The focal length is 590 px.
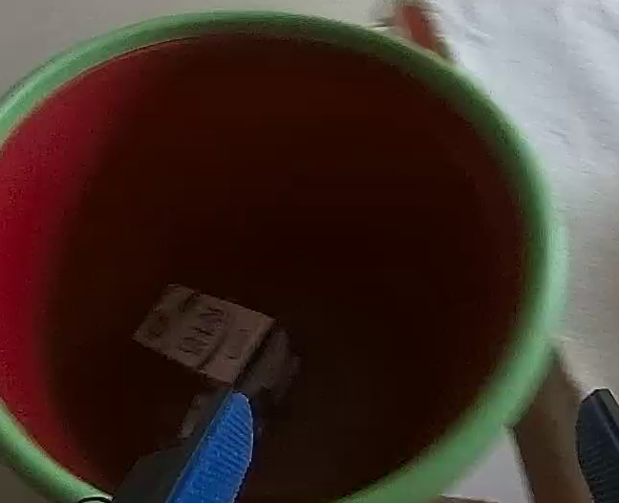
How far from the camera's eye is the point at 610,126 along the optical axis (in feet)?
0.944

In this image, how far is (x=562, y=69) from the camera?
308 millimetres

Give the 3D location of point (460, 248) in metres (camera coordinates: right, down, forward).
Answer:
(0.071, -0.002, 0.269)

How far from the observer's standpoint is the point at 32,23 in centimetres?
35.8

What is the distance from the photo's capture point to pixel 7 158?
0.225 m

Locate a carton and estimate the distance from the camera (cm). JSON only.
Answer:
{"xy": [204, 341], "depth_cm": 36.7}

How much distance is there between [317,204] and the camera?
0.344 m

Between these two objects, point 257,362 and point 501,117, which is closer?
point 501,117

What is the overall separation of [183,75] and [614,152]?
0.227 meters

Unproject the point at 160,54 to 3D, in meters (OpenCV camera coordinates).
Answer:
(-0.075, -0.093, 0.267)

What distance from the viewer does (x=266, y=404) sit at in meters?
0.361

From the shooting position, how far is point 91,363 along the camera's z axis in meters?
0.330

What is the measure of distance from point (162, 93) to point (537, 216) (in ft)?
0.624

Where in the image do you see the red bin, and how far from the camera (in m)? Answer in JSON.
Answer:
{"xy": [247, 222], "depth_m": 0.364}

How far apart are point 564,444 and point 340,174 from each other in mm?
185

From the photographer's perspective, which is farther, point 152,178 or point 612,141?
point 152,178

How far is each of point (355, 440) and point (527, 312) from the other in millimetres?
200

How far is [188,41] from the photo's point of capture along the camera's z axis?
10.55 inches

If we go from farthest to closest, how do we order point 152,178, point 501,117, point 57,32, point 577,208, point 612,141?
point 57,32, point 152,178, point 612,141, point 577,208, point 501,117
